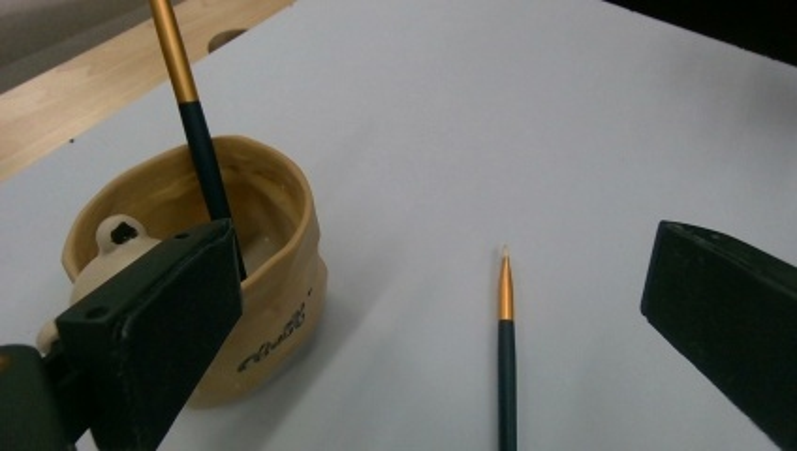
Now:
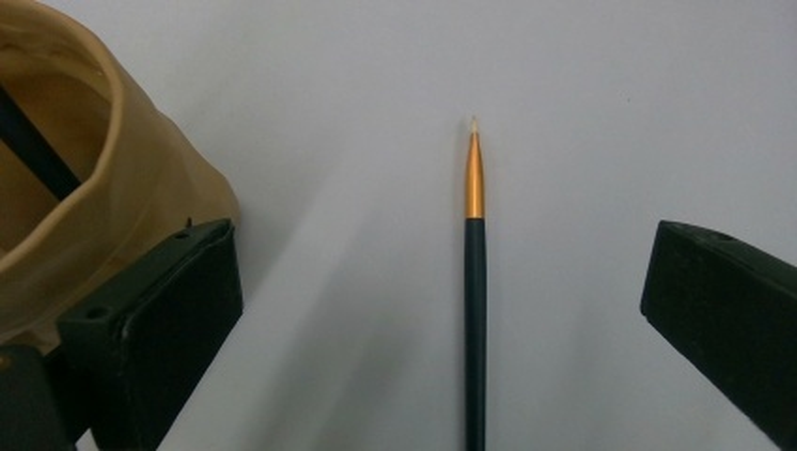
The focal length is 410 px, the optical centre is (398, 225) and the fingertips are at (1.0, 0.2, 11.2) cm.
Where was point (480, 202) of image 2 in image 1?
[510, 307]
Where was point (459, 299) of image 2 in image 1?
[493, 386]
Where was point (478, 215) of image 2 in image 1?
[508, 317]
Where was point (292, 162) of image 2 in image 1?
[367, 266]
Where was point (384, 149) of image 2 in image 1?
[436, 263]
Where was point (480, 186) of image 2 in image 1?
[510, 296]
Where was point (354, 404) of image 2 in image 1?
out of view
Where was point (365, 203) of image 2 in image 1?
[420, 302]
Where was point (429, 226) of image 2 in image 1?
[469, 324]
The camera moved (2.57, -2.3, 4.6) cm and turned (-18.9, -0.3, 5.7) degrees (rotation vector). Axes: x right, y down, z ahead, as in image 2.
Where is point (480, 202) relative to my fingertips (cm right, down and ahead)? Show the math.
Same point in image 1: (510, 307)
Lens distortion: small
Without the rotation = (510, 307) rotated by (18.9, 0.3, -5.7) degrees = (512, 159)
Disparity in y = 159 - 202 = -43 px
Pixels from centre = 159 - 225 = -66 px
Depth = (focal length * move down - pixels from centre * move ahead) / disparity = (410 * (-2.3) - (-66) * 4.6) / (-43) = (-943 - (-303.6)) / (-43) = -639.4 / (-43) = 14.9 cm
Right of the camera = (x - centre x) * depth / focal length = (480 - 398) * 14.9 / 410 = 3.0 cm
Down from the camera = (y - centre y) * depth / focal length = (202 - 225) * 14.9 / 410 = -0.8 cm
Offset = (right, down, depth) - fingertips = (3.0, -0.8, 14.9) - (1.0, 0.2, 11.2) = (2.0, -1.0, 3.7) cm
Is that point where the fingertips would close? no
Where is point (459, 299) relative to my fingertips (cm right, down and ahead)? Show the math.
Same point in image 1: (493, 386)
Lens distortion: small
Without the rotation = (493, 386) rotated by (18.9, 0.3, -5.7) degrees = (497, 234)
Disparity in y = 234 - 299 = -65 px
Pixels from centre = 234 - 225 = 9 px
Depth = (focal length * move down - pixels from centre * move ahead) / disparity = (410 * (-2.3) - 9 * 4.6) / (-65) = (-943 - 41.4) / (-65) = -984.4 / (-65) = 15.1 cm
Right of the camera = (x - centre x) * depth / focal length = (459 - 398) * 15.1 / 410 = 2.2 cm
Down from the camera = (y - centre y) * depth / focal length = (299 - 225) * 15.1 / 410 = 2.7 cm
Offset = (right, down, depth) - fingertips = (2.2, 2.7, 15.1) - (1.0, 0.2, 11.2) = (1.2, 2.5, 3.9) cm
Is that point where the fingertips would close? no
